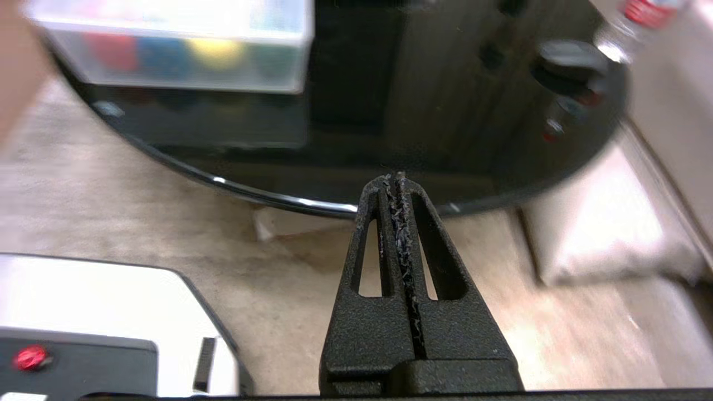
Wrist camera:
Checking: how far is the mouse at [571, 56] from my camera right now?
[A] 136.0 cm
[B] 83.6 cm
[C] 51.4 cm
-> [C] 51.4 cm
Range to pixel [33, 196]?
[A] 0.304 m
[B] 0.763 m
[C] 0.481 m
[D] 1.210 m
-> [B] 0.763 m
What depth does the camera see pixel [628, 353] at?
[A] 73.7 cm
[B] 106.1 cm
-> [A] 73.7 cm
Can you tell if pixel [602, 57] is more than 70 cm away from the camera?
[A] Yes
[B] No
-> [B] No
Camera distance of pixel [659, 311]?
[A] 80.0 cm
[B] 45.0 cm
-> [A] 80.0 cm
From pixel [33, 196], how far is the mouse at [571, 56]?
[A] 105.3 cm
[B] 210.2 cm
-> [A] 105.3 cm
